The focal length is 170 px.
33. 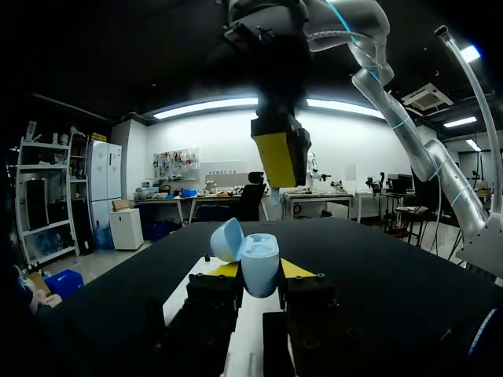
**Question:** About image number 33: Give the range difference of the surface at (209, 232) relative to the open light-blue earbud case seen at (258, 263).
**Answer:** ~0.43 meters

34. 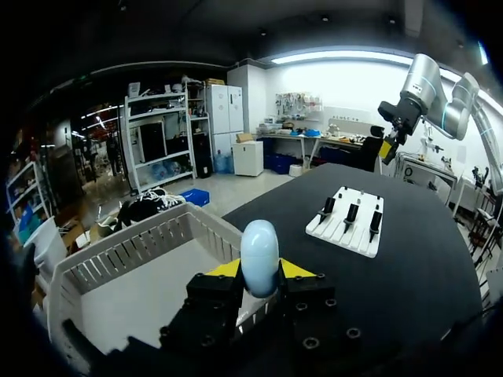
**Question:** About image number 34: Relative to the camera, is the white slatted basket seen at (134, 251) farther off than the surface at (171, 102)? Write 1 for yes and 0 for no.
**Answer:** 0

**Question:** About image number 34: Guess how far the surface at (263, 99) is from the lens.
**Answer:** ~3.57 meters

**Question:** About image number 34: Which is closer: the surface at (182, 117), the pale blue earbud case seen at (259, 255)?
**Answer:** the pale blue earbud case seen at (259, 255)

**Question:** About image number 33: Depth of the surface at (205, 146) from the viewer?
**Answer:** ~3.07 meters

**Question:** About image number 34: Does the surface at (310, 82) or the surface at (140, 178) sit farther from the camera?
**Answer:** the surface at (310, 82)

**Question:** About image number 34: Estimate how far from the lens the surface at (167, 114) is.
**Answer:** ~2.60 meters

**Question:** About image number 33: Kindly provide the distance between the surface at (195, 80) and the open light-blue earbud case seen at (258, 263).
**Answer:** ~3.62 meters

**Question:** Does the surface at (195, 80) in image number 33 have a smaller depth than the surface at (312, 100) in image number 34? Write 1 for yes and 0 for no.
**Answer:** 1

